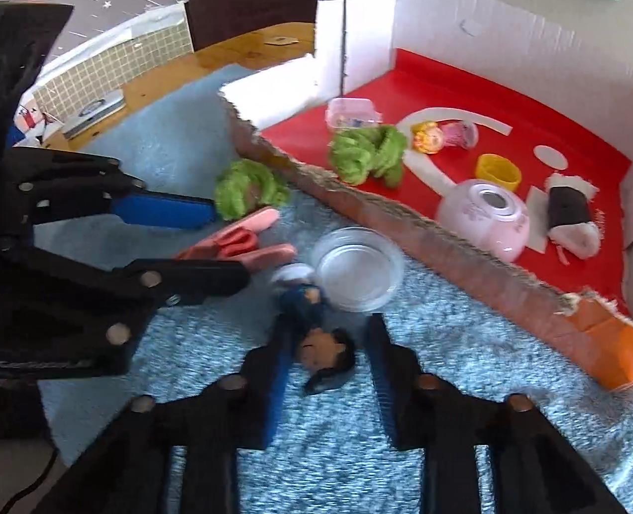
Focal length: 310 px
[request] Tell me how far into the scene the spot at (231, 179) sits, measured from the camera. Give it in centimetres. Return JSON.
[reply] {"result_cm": 14.6}
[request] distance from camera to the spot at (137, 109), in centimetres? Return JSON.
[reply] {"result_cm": 27.4}
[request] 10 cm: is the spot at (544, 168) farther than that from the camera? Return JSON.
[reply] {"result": true}
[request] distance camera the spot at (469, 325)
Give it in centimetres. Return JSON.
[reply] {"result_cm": 12.1}
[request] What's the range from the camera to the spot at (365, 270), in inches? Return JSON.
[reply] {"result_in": 5.6}
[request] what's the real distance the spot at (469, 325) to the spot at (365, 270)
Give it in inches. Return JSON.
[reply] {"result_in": 2.2}
